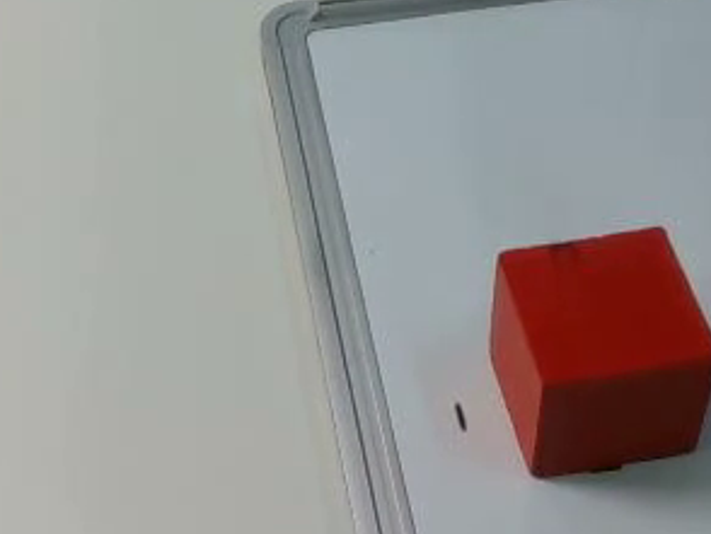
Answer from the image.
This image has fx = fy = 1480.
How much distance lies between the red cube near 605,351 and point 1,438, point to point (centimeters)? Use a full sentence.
The red cube near 605,351 and point 1,438 sit about 18.9 centimeters from each other.
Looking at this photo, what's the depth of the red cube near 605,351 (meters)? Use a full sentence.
Along the camera's viewing axis, the red cube near 605,351 is 0.419 meters out.
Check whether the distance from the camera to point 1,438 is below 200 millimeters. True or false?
false
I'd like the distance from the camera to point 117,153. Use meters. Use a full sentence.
The z-distance from the camera to point 117,153 is 0.550 meters.
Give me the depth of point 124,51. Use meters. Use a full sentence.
The distance between the lens and point 124,51 is 0.589 meters.
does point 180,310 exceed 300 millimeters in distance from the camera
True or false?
true
